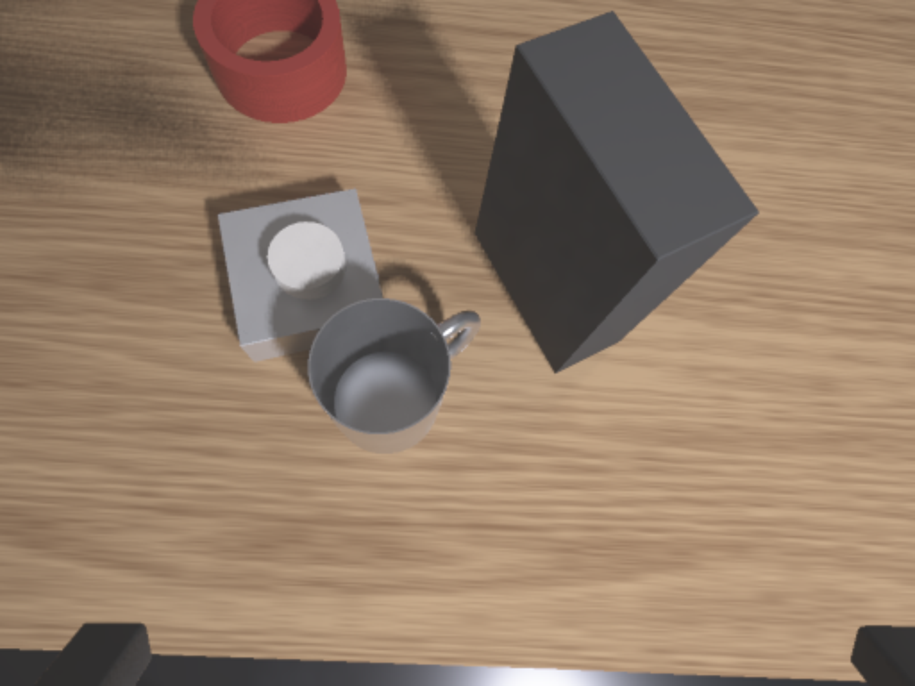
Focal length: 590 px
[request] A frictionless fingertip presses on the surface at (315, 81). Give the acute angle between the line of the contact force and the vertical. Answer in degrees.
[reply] 90
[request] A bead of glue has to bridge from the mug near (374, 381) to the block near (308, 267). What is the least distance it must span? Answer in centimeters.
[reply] 1.2
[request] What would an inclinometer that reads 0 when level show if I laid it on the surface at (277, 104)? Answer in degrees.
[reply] 90
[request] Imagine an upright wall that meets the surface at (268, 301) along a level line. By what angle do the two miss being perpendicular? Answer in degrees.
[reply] 0
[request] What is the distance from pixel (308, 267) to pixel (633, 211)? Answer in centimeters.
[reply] 19.6
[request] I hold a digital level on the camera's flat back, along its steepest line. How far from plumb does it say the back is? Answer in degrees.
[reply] 71
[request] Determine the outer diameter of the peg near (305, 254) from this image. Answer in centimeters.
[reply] 4.5
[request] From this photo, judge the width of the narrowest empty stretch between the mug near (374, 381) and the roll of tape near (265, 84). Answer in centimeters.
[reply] 19.0
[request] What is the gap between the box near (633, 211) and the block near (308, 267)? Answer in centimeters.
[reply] 7.6
